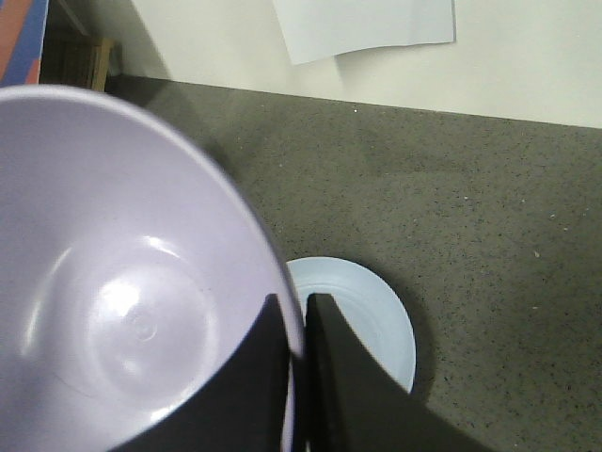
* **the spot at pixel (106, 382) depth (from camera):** 15.8 cm.
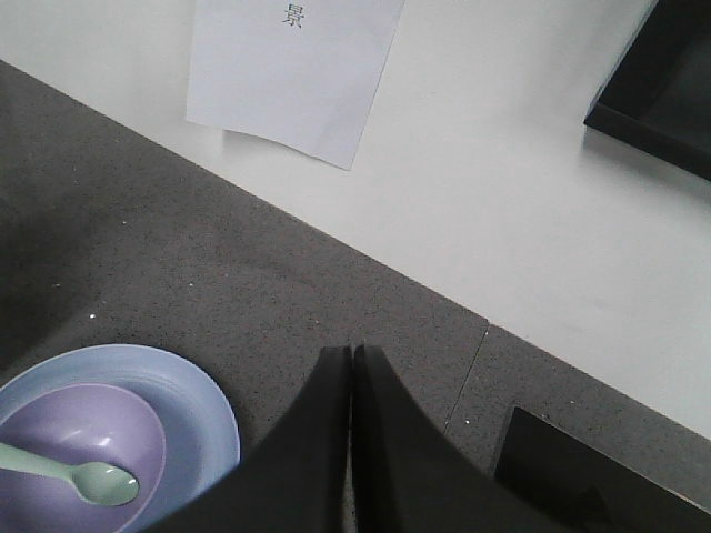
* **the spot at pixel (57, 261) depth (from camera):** 63.4 cm.
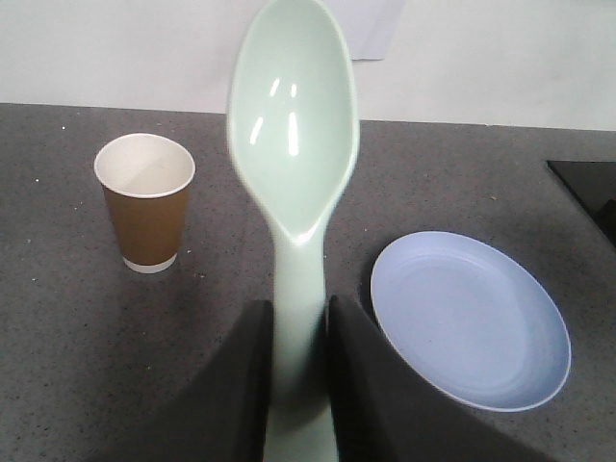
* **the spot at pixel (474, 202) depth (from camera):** 70.4 cm.
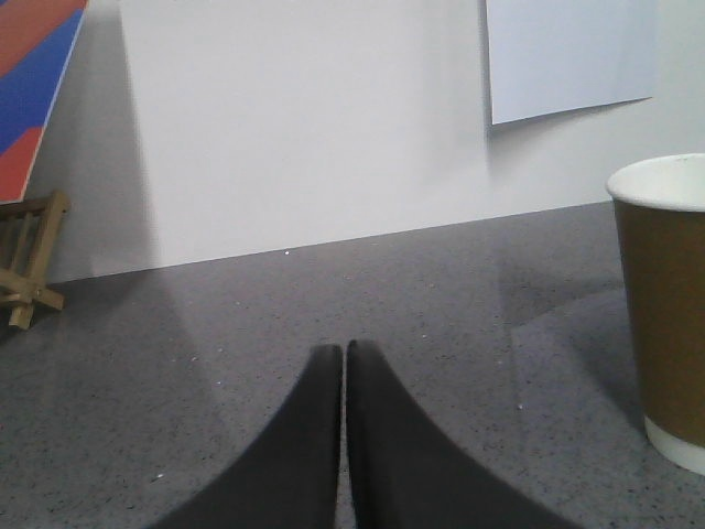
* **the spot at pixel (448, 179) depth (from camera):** 65.3 cm.
